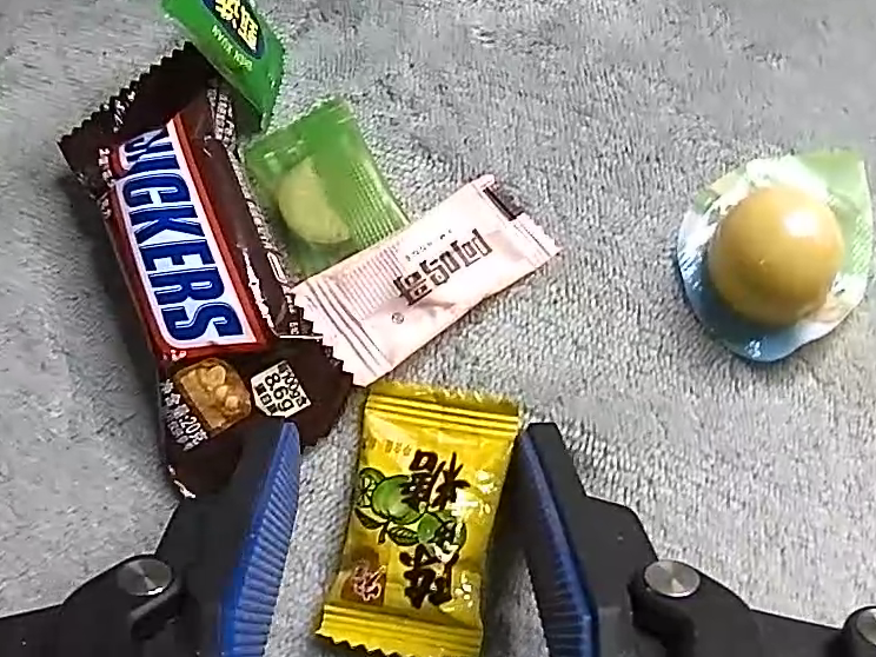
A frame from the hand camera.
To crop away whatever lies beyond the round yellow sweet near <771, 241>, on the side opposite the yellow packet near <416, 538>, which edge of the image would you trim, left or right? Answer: right
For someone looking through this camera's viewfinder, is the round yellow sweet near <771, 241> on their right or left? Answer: right
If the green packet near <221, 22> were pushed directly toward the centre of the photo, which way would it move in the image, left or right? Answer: right
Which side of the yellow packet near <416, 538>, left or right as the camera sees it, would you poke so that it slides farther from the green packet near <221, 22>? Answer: left
